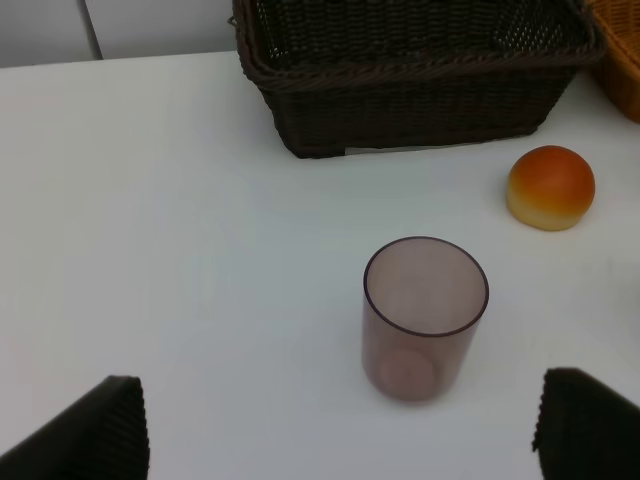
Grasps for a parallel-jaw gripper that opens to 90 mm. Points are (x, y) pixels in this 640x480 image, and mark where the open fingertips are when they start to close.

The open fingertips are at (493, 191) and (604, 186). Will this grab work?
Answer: Yes

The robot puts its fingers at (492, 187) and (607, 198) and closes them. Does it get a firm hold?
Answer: Yes

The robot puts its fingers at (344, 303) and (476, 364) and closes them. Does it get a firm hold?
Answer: Yes

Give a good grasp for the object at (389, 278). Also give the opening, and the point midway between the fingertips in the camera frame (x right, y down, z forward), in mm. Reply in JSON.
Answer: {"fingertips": [[345, 290], [498, 328]], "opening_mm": 90, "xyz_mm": [59, 42, 356]}

